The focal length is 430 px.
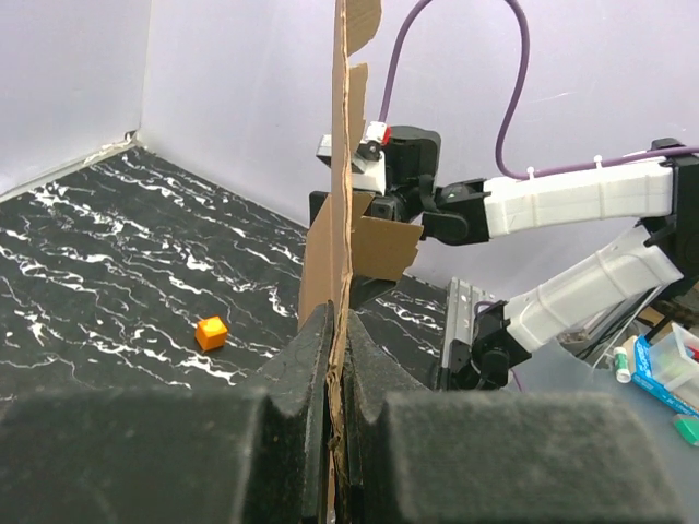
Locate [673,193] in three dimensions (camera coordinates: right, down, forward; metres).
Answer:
(0.321, -0.069, 0.409)

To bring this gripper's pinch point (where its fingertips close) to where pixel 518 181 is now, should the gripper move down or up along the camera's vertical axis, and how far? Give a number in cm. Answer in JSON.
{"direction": "up", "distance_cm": 10.5}

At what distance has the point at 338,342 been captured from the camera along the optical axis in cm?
11.2

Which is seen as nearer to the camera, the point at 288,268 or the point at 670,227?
the point at 670,227

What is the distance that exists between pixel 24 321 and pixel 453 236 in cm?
49.6

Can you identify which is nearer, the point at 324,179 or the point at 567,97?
the point at 567,97

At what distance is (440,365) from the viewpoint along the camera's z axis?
686mm

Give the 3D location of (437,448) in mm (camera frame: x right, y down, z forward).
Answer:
(7, 13, 31)

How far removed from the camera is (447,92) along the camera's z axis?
2.345 feet

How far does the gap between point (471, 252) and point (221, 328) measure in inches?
20.88

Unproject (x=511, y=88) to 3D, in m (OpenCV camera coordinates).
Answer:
(0.274, -0.284, 0.684)

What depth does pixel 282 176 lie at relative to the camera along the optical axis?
87.9 centimetres

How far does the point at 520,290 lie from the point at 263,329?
0.544 metres

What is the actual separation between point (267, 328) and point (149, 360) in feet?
0.543

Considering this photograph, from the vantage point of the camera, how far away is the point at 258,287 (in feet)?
2.222

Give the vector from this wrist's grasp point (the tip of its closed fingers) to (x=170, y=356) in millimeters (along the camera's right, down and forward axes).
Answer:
(-209, 94, 377)

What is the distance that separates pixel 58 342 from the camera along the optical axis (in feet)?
1.605

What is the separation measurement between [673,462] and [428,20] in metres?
0.823

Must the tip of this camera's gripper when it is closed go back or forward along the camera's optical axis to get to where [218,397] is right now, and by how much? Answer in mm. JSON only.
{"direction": "back", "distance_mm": 116}

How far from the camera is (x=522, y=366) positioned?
0.760 m

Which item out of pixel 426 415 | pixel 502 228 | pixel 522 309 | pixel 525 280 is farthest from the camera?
pixel 525 280

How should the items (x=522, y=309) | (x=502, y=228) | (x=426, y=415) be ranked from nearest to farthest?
(x=426, y=415), (x=502, y=228), (x=522, y=309)

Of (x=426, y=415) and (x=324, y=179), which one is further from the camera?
(x=324, y=179)

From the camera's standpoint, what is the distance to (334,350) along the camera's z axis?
109mm

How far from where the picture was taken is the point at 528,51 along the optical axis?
2.030 feet

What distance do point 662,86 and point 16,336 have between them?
92.5 centimetres

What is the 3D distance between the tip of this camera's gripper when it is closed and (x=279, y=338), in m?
0.477
